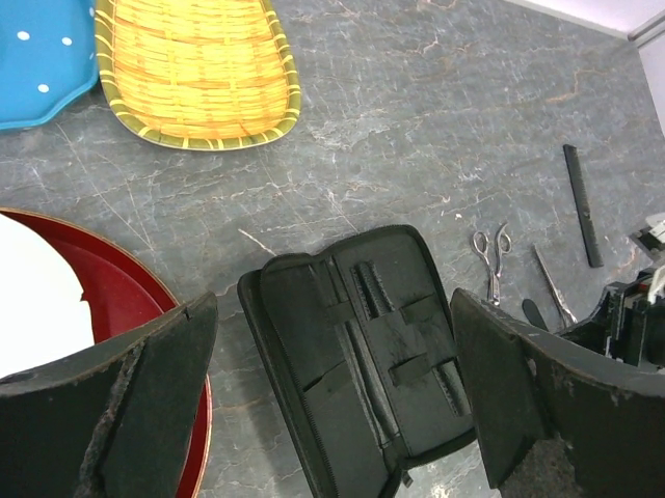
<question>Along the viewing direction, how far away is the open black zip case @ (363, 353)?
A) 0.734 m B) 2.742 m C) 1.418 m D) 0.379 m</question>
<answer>D</answer>
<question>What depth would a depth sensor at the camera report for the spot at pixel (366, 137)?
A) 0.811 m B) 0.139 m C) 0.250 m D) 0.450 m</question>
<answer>D</answer>
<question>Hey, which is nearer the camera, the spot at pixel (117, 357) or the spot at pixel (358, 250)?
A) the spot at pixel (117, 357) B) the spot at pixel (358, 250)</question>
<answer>A</answer>
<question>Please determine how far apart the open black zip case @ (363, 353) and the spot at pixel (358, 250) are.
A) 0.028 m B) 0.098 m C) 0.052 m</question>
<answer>B</answer>
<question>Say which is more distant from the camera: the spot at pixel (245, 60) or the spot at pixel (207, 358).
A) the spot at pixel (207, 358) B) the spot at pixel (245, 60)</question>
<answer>B</answer>
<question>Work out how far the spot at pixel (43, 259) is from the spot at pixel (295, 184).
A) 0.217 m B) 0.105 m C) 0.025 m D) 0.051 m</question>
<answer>A</answer>
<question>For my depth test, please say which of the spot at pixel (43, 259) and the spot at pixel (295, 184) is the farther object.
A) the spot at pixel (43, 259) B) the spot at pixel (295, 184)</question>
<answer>B</answer>
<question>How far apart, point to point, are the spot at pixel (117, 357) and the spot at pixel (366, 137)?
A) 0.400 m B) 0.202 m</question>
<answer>A</answer>
